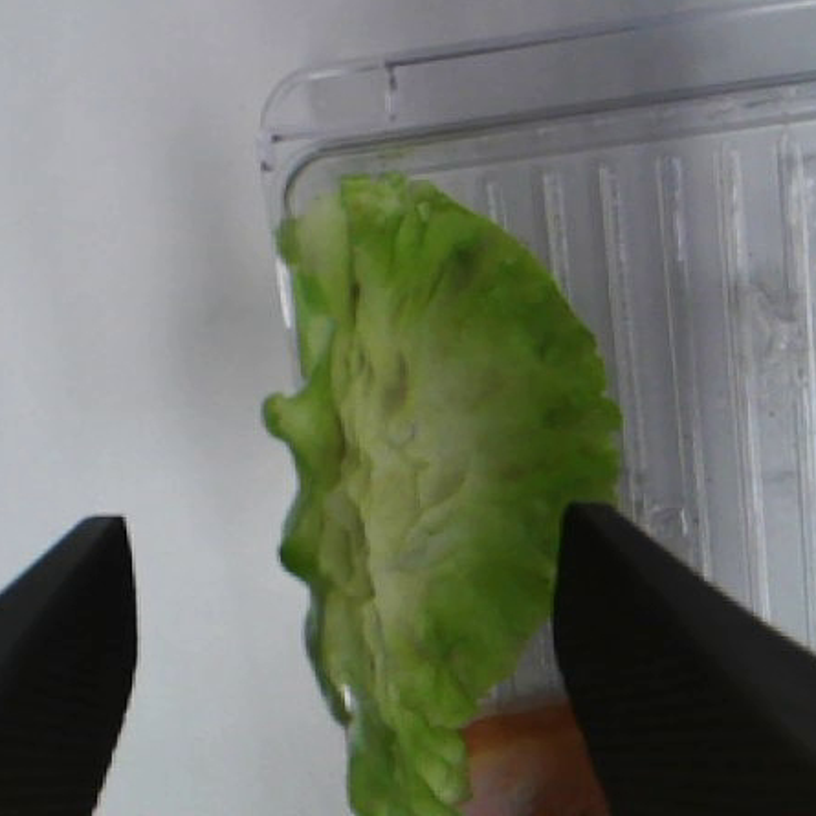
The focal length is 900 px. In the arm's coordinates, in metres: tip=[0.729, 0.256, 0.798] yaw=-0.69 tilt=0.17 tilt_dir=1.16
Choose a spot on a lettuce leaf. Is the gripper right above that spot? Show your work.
Lettuce leaf: pixel (448, 420)
Where the gripper would land: (337, 573)
Error right in the picture ≈ 0.020 m
Error up in the picture ≈ 0.005 m
Picture right, in the arm's axes = (cos(yaw), sin(yaw)) = (cos(-0.69), sin(-0.69)) = (0.771, -0.637)
Picture up, in the arm's axes = (-sin(yaw), cos(yaw)) = (0.637, 0.771)
Move = error right · picture right + error up · picture up = 0.020 · (0.771, -0.637) + 0.005 · (0.637, 0.771) = (0.019, -0.009) m
Goal = tip + move = (0.729, 0.256) + (0.019, -0.009) = (0.748, 0.247) m
Distance to move = √(0.019² + (-0.009)²) = 0.021 m
Lined up (within 0.02 m)? 0.021 ≥ 0.02, so no
